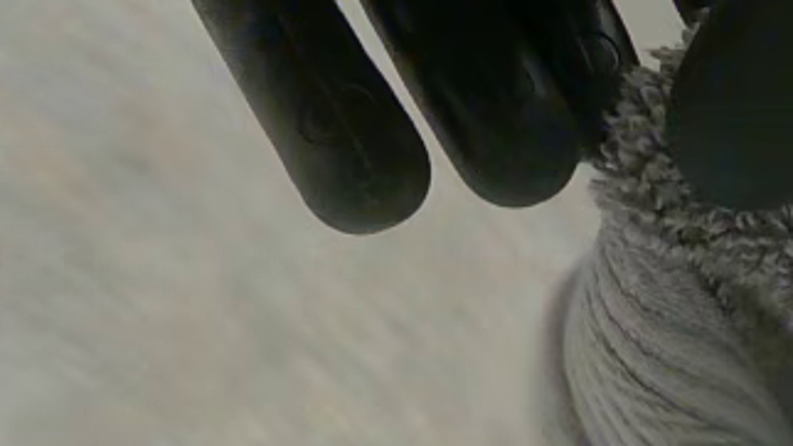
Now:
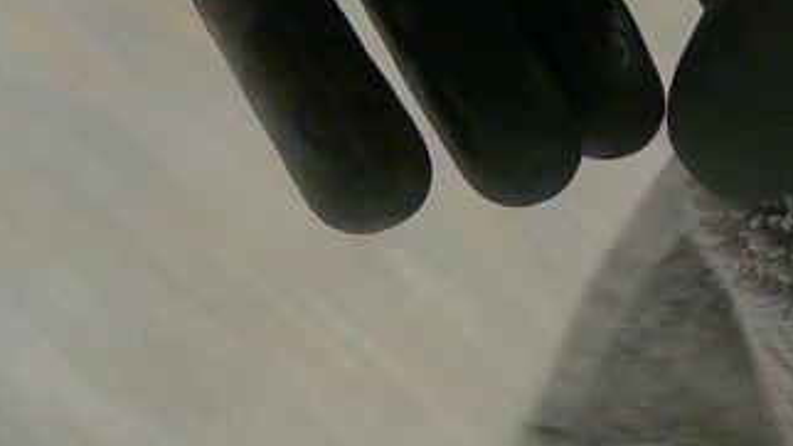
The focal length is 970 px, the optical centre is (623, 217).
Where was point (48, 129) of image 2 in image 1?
[44, 253]
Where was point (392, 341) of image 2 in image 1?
out of view
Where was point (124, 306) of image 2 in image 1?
[81, 411]
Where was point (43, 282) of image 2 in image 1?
[14, 382]
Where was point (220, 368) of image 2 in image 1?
out of view
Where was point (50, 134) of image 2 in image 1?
[45, 258]
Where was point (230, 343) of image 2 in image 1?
out of view
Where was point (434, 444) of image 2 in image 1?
out of view
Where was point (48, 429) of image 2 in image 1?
out of view
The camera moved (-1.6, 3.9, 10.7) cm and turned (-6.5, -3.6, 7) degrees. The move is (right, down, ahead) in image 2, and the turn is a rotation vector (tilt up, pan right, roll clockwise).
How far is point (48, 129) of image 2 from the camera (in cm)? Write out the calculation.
In image 1: (44, 253)
Lens distortion: small
With the camera's turn undone = (44, 253) rotated by (6.5, 3.6, -7) degrees = (126, 208)
Shift in y = 208 - 129 = 79 px
Pixels from centre = 208 - 217 = -9 px
Depth = (focal length * move down - pixels from centre * move ahead) / shift = (970 * 3.9 - (-9) * 10.7) / 79 = (3783 - (-96.3)) / 79 = 3879.3 / 79 = 49.1 cm
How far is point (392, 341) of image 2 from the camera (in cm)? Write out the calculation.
In image 1: out of view, so can't triangulate
Estimated depth ~ 55.0 cm
